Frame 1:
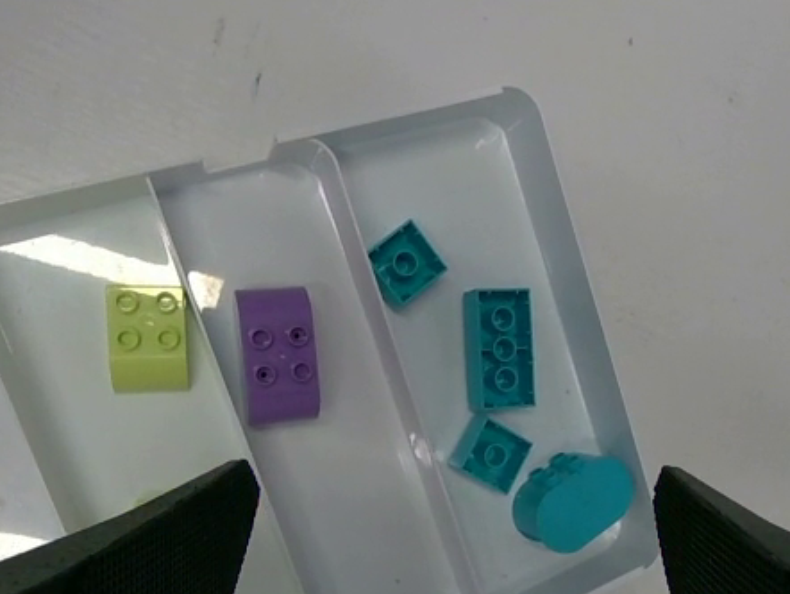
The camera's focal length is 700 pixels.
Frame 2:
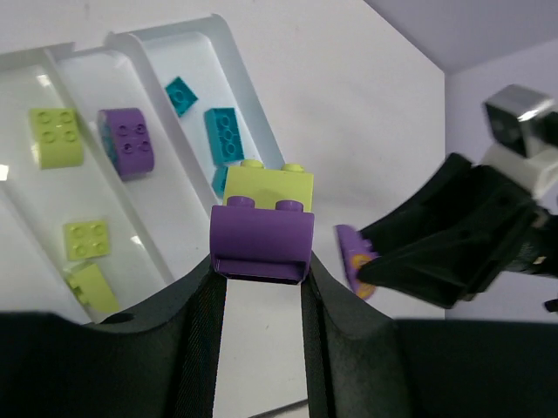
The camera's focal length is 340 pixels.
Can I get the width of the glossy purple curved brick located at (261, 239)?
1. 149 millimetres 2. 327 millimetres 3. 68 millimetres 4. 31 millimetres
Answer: 4
